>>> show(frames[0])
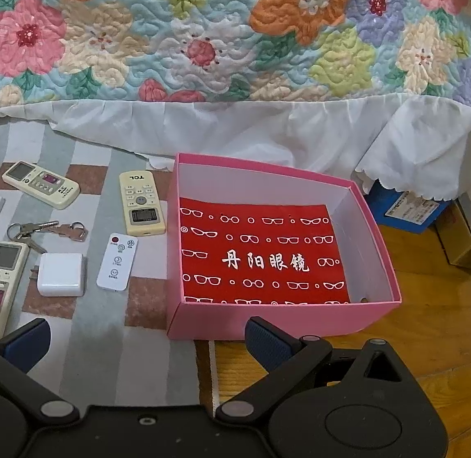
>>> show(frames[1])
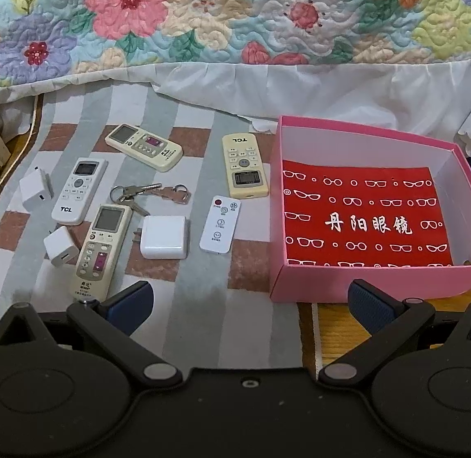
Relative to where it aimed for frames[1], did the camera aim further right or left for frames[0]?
right
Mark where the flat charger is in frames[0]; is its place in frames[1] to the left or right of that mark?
right
